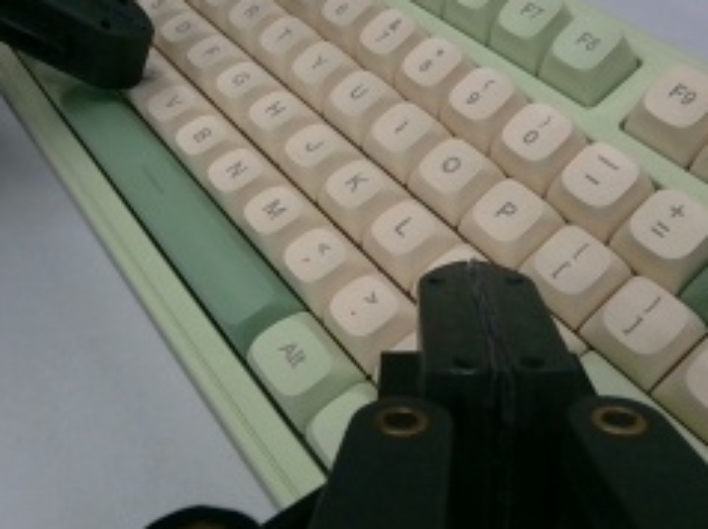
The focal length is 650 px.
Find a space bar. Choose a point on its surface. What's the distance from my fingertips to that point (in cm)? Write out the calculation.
Where the fingertips would meet: at (463, 310), depth ~ 11.2 cm
Space bar: at (227, 274), depth ~ 15.3 cm
Forward = object depth - fingertip depth = 15.3 - 11.2 = 4.1 cm
Right of the fingertips ~ -5.3 cm
Down from the fingertips ~ -0.6 cm
Straight-line distance = sqrt(forward**2 + right**2 + down**2) = sqrt(4.1**2 + (-5.3)**2 + (-0.6)**2) = 6.7 cm
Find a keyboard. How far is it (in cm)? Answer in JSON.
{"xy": [397, 117], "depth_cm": 16.6}
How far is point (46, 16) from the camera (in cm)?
16.9
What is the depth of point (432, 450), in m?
0.06
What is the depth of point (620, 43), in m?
0.16
